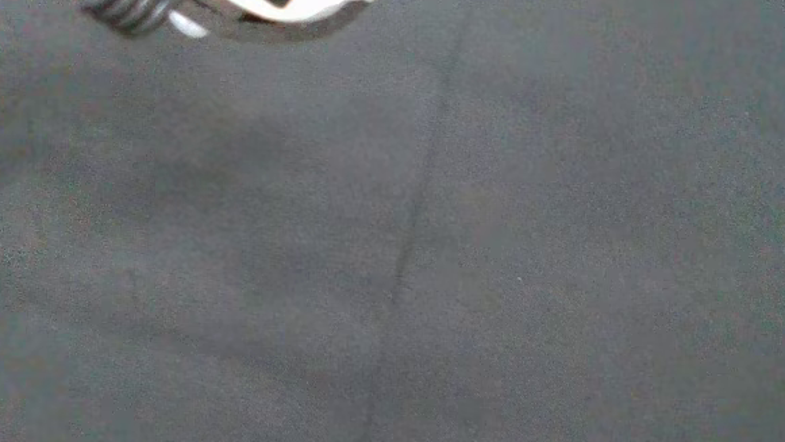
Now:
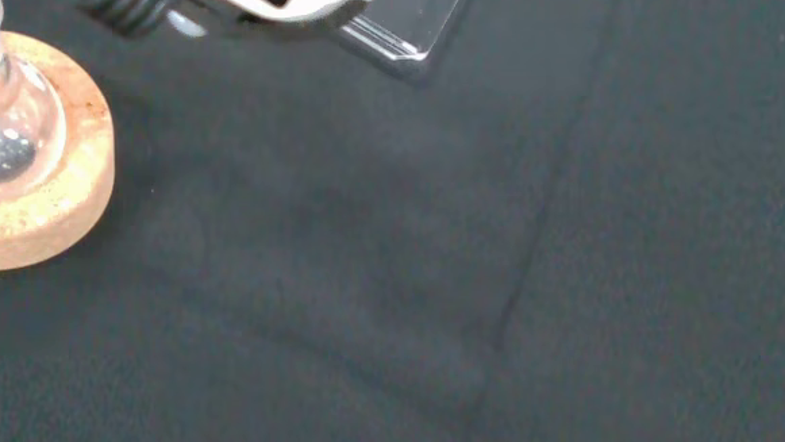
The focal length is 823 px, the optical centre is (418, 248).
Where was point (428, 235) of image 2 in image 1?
[301, 197]
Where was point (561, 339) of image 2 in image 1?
[464, 286]
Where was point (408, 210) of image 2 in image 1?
[275, 174]
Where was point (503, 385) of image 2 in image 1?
[404, 344]
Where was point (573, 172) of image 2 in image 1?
[458, 111]
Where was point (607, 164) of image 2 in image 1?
[494, 97]
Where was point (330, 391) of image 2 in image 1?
[202, 378]
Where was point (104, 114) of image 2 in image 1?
out of view
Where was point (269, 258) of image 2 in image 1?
[117, 246]
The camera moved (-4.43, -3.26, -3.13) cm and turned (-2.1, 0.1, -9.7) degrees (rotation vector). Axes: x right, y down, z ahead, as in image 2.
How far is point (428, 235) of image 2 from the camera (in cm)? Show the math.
Match in image 1: (301, 197)
Lens distortion: small
Corrected for the turn = (301, 197) rotated by (2.1, -0.1, 9.7) degrees = (312, 148)
Parallax in x = 312 - 428 = -116 px
Pixels from centre = 312 - 418 = -106 px
Depth = (focal length * move right - pixels from centre * move ahead) / parallax = (823 * (-4.43) - (-106) * (-3.13)) / (-116) = (-3645.89 - 331.78) / (-116) = -3977.67 / (-116) = 34.3 cm
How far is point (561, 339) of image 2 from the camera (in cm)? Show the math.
Match in image 1: (464, 286)
Lens distortion: small
Corrected for the turn = (464, 286) rotated by (2.1, -0.1, 9.7) degrees = (458, 263)
Parallax in x = 458 - 561 = -103 px
Pixels from centre = 458 - 418 = 40 px
Depth = (focal length * move right - pixels from centre * move ahead) / parallax = (823 * (-4.43) - 40 * (-3.13)) / (-103) = (-3645.89 - (-125.2)) / (-103) = -3520.69 / (-103) = 34.2 cm
